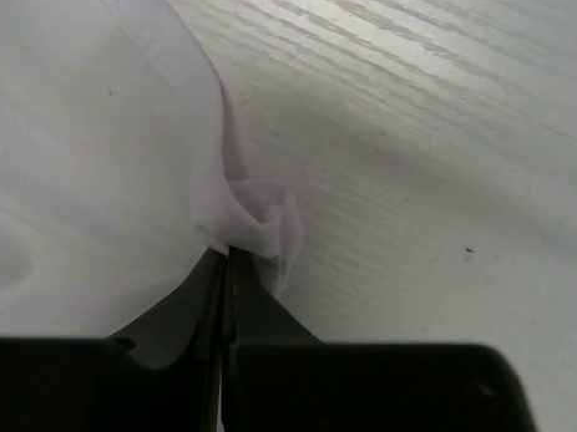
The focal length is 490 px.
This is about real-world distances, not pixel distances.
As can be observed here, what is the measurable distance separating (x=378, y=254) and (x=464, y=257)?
0.025 m

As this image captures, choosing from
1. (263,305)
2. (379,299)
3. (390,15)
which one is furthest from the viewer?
(379,299)

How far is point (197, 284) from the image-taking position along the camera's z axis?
0.107m

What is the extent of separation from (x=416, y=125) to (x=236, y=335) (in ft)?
0.280

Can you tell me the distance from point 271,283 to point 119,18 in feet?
0.293

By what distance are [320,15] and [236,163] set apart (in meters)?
0.047

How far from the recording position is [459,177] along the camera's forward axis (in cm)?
14.1

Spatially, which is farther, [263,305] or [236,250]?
[236,250]

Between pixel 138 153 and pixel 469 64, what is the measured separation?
0.096 metres

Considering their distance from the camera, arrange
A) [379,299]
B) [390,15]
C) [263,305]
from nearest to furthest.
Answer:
[263,305] → [390,15] → [379,299]

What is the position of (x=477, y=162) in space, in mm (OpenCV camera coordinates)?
(53, -15, 140)

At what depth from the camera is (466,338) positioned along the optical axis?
15.3 centimetres

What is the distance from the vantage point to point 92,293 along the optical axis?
15.6cm

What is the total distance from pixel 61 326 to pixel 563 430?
0.165 m

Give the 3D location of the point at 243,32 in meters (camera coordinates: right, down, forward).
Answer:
(-0.012, -0.051, 0.133)

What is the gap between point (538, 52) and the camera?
0.434 ft

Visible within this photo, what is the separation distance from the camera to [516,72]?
13.4 centimetres

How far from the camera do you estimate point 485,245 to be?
146 mm

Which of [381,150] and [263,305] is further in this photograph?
[381,150]

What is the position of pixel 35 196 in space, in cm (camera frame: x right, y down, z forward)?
(-7.9, -0.6, 14.7)

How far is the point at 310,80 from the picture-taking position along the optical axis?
0.446 ft

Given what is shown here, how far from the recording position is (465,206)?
5.64 inches
